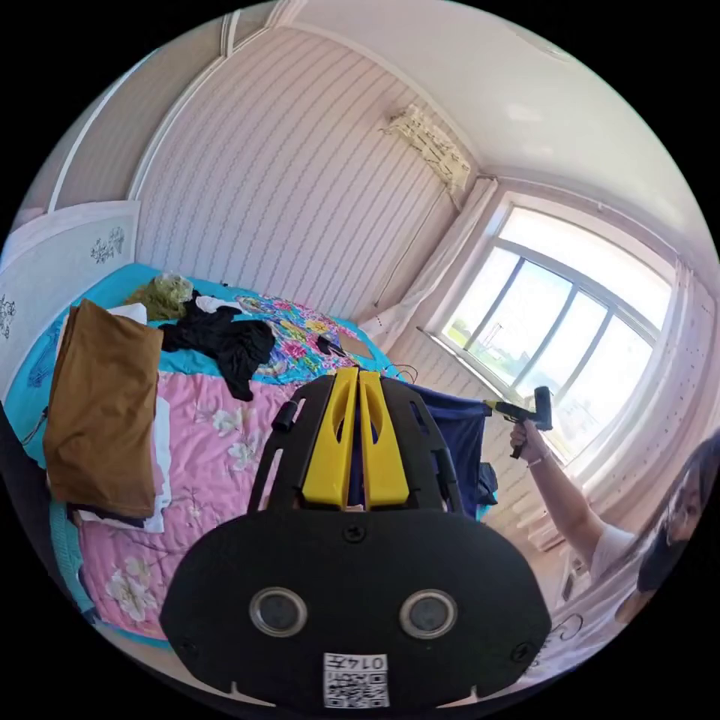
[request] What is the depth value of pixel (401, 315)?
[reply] About 2.26 m
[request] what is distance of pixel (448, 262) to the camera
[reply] About 1.91 m
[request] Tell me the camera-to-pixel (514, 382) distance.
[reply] About 1.60 m
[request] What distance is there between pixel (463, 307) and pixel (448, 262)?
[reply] About 0.50 m
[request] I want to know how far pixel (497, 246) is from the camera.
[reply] About 1.77 m
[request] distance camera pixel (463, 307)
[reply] About 2.08 m
